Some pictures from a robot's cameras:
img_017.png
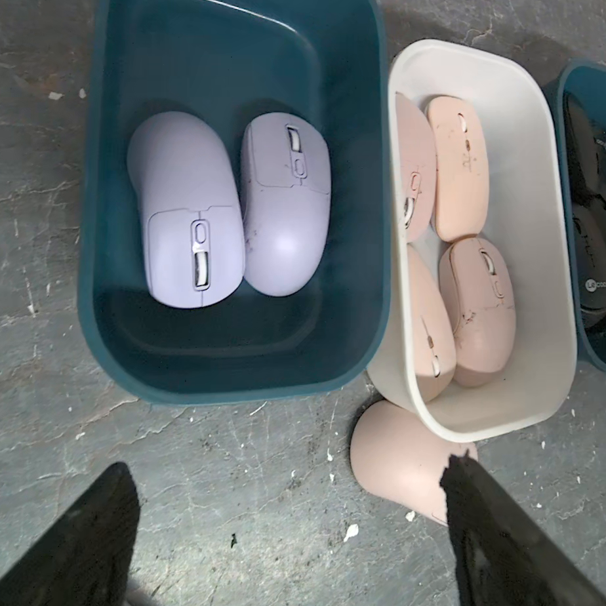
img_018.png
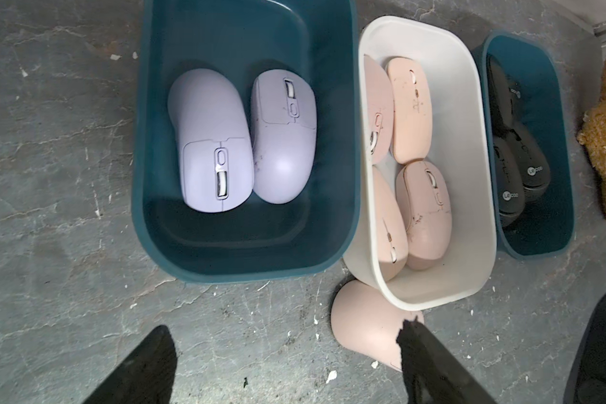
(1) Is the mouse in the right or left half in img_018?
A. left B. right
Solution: A
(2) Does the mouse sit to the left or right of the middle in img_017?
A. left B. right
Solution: A
